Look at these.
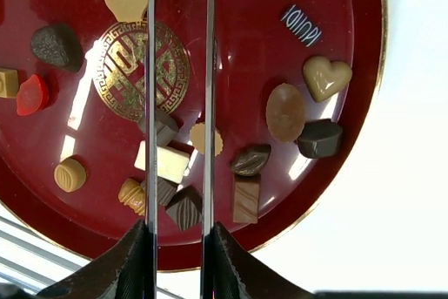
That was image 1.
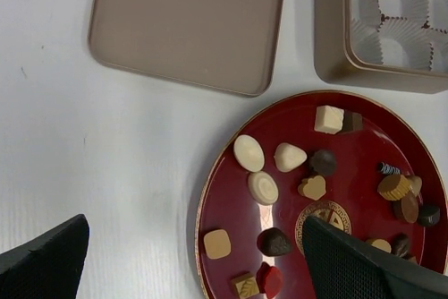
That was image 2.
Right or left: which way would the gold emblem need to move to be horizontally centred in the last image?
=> left
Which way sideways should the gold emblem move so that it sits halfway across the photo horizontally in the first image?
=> right
